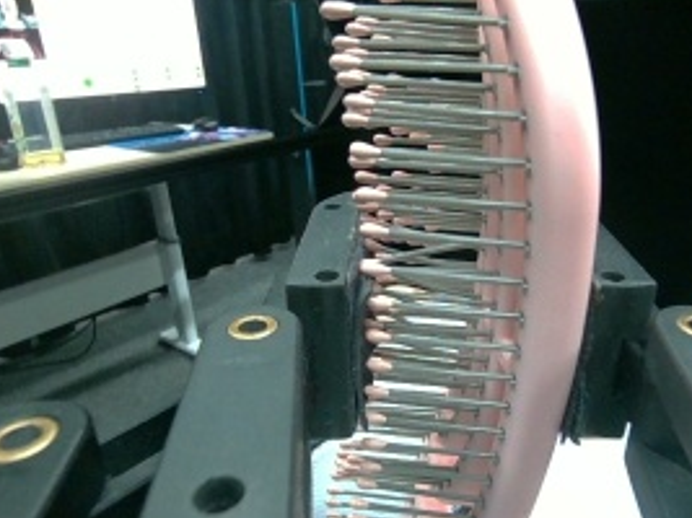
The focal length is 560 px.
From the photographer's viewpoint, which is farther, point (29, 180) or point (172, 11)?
point (172, 11)

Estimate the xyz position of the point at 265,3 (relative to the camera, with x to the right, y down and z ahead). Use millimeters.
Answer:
(-336, -1092, 2459)

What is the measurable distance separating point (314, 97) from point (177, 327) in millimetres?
1116

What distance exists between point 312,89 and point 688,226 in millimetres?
1693

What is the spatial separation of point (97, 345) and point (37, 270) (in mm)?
325

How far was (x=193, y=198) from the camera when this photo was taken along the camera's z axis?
247.2cm

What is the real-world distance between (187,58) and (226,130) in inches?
14.56

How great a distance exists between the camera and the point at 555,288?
76mm

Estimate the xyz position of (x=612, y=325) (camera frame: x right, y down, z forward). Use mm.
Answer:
(40, 10, 80)

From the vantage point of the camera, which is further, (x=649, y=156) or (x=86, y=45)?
(x=86, y=45)

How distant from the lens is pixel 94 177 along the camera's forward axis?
112.9 cm

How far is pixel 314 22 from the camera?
2328 millimetres

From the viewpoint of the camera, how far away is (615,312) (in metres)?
0.08

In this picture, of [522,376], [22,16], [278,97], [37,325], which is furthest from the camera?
[278,97]

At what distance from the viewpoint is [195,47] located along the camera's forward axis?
5.921 feet

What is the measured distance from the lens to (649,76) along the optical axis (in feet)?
3.41

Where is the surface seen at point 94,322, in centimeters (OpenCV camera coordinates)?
(-94.7, 24.3, 225.5)

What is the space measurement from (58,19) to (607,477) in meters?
1.66

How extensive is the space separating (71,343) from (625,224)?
1.89m

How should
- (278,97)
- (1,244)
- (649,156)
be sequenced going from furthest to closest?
(278,97) → (1,244) → (649,156)

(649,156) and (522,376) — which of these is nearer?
(522,376)

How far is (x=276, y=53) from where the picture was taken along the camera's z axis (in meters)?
2.45

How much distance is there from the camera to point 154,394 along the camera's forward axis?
1.75 metres
